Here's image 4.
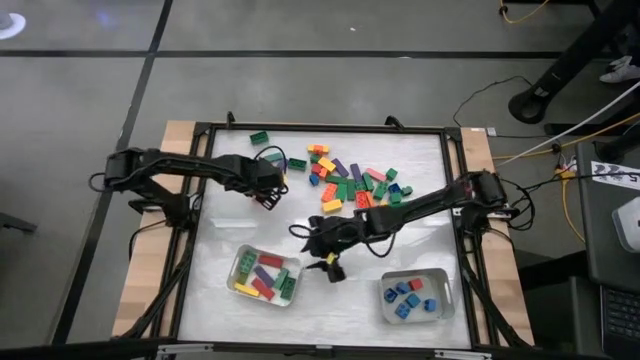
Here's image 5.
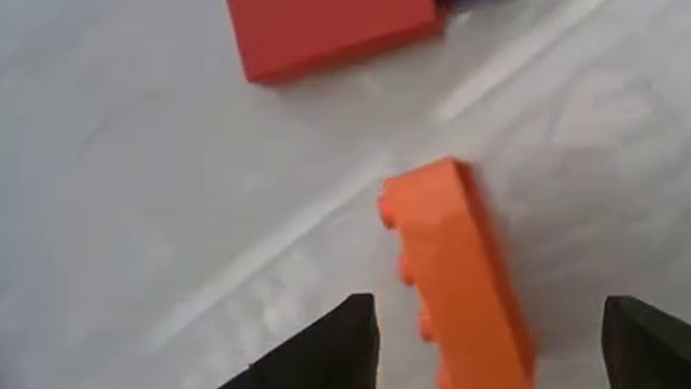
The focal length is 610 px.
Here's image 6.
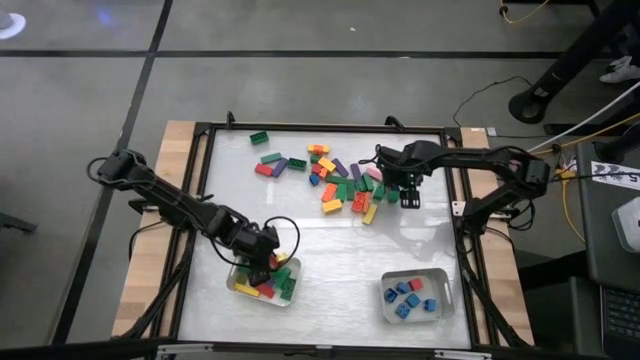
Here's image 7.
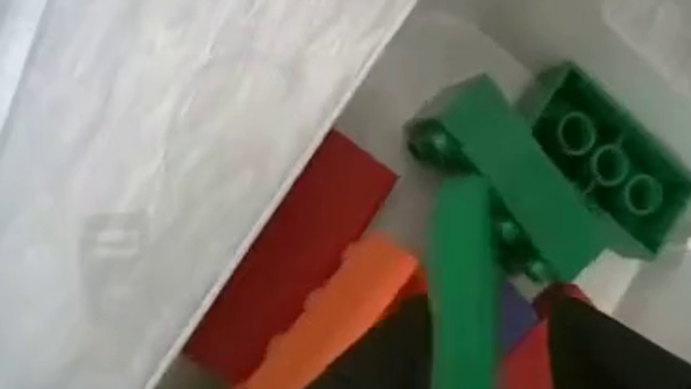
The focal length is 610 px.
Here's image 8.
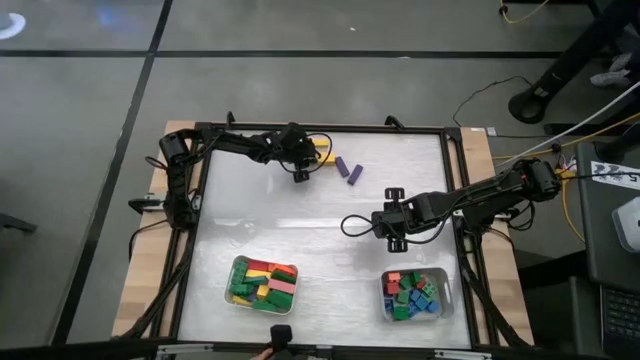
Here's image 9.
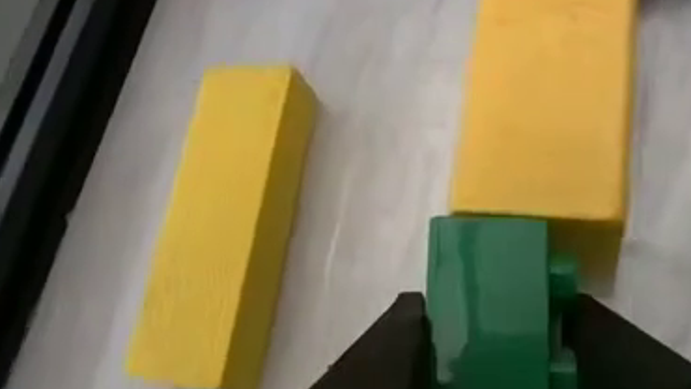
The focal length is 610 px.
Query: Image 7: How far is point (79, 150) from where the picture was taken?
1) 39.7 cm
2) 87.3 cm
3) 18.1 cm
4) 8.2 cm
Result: 3
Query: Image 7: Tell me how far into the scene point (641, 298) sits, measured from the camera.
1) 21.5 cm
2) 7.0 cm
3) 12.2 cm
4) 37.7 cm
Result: 1
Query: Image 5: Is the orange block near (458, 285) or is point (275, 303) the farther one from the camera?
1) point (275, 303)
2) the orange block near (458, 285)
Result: 1
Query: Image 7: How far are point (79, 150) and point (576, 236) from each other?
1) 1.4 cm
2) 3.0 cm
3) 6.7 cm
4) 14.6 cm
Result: 4
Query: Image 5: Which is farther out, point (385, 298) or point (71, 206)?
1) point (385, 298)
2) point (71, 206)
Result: 2
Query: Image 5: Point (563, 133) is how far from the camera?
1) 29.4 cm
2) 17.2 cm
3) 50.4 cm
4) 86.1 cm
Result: 2
